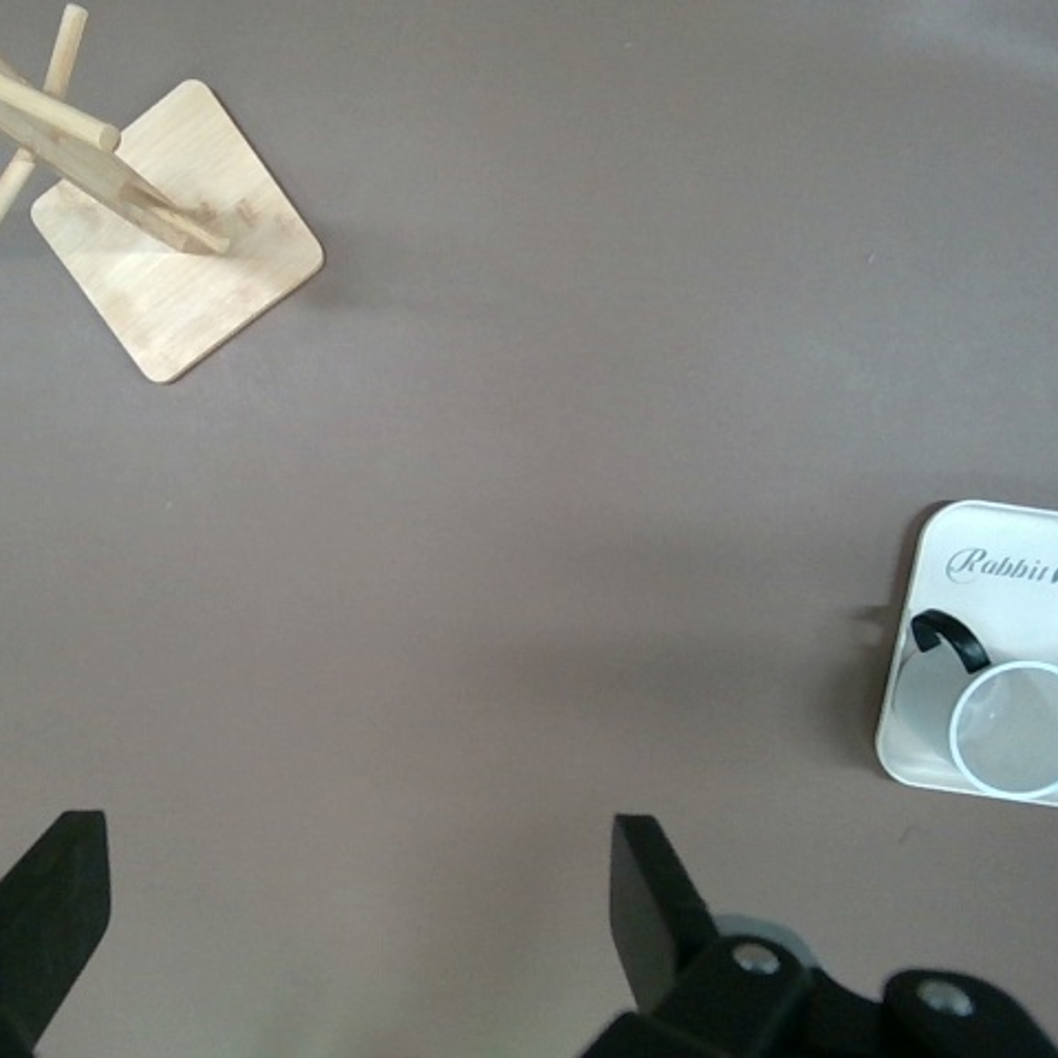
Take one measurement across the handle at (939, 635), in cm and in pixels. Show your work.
True span ≈ 5.9 cm
Opposite edges: (910, 622), (988, 657)
Span in the image = √((988 - 910)² + (657 - 622)²) = 85 px
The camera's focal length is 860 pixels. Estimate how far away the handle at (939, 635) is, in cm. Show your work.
Distance = focal length × true span / span in the image = 860 × 5.9 / 85 = 59.7 cm
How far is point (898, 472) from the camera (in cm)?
62.9
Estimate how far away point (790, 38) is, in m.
0.595
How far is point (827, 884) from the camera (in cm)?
66.8
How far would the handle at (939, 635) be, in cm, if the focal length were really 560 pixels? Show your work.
Distance = focal length × true span / span in the image = 560 × 5.9 / 85 = 38.9 cm
